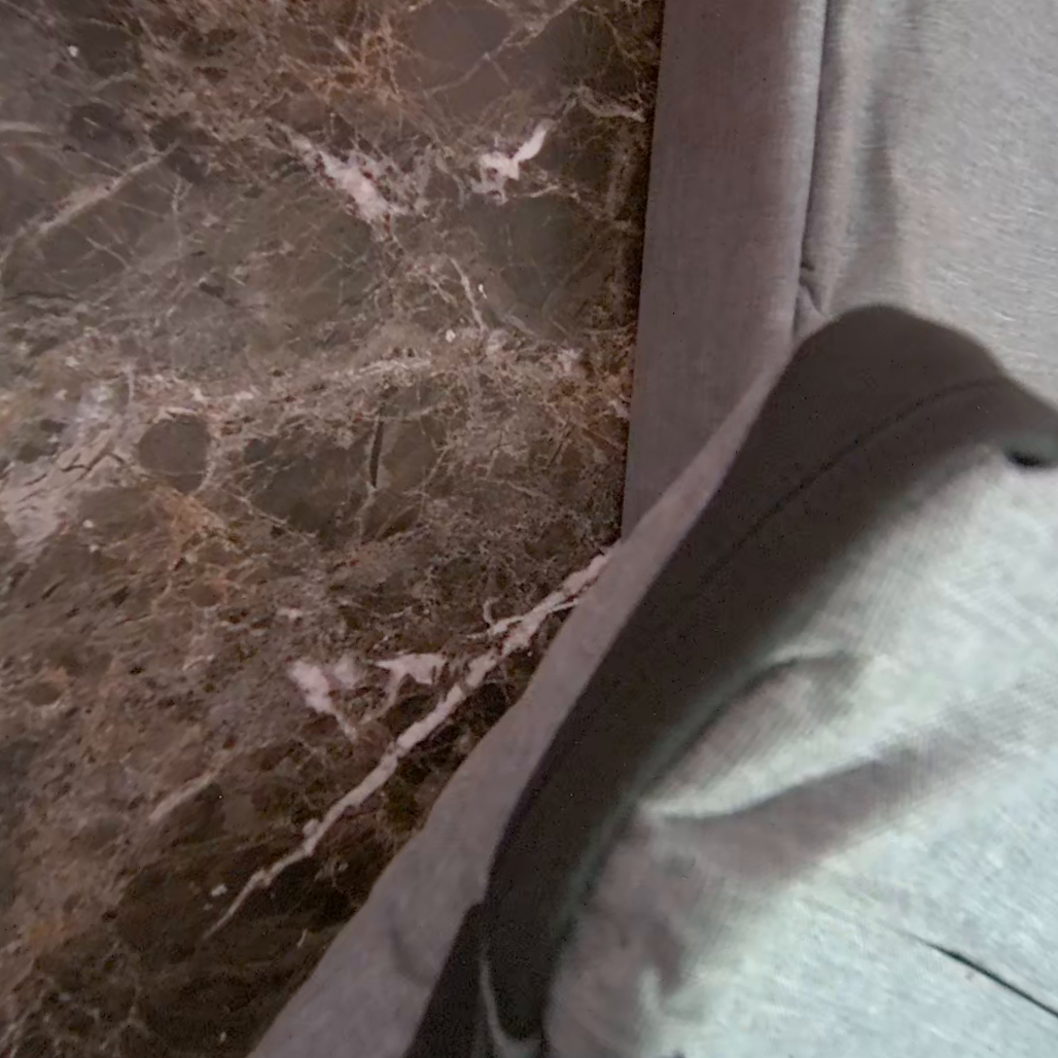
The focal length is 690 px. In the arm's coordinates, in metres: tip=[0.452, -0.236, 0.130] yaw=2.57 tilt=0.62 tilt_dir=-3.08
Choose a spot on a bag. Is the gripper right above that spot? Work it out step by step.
Bag: pixel (939, 963)
Spot straight below the gripper: (342, 697)
Gap right in the picture ≈ 0.055 m
Gap up in the picture ≈ -0.010 m
Picture right, in the arm's axes = (cos(yaw), sin(yaw)) = (cos(2.57), sin(2.57)) = (-0.841, 0.541)
Picture up, in the arm's axes = (-sin(yaw), cos(yaw)) = (-0.541, -0.841)
Move = gap right × picture right + gap up × picture up = 0.055 × (-0.841, 0.541) + (-0.010) × (-0.541, -0.841) = (-0.041, 0.038) m
Goal = tip + move = (0.452, -0.236) + (-0.041, 0.038) = (0.411, -0.198) m
Distance to move = √((-0.041)² + 0.038²) = 0.056 m
Lined up (within 0.02 m)? 0.056 ≥ 0.02, so no
